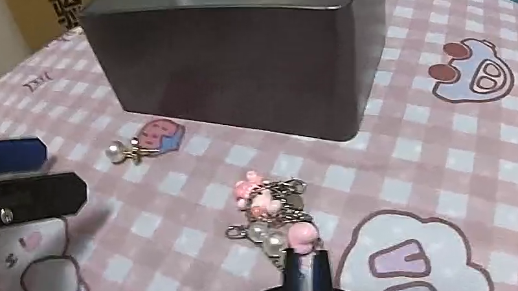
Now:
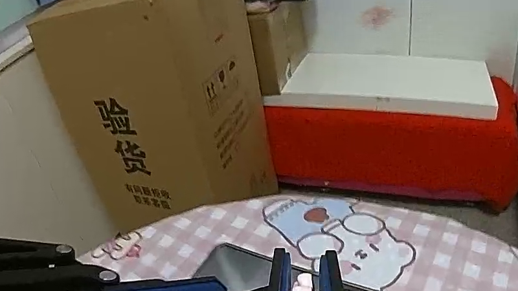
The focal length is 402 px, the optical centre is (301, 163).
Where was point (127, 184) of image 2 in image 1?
hidden
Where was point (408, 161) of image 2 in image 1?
hidden
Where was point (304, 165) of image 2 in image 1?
hidden
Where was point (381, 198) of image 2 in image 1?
hidden
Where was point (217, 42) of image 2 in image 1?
out of view
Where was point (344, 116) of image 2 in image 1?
out of view
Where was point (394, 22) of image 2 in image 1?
out of view
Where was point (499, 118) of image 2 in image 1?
out of view
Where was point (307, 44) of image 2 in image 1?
out of view
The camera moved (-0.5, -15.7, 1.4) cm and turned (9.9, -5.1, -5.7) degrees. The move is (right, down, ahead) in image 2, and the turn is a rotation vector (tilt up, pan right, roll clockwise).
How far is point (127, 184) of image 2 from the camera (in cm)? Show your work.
Same point in image 1: hidden, so can't triangulate
Estimated depth: about 101.0 cm
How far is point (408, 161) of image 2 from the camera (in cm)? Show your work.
Same point in image 1: hidden, so can't triangulate
Estimated depth: about 113.7 cm
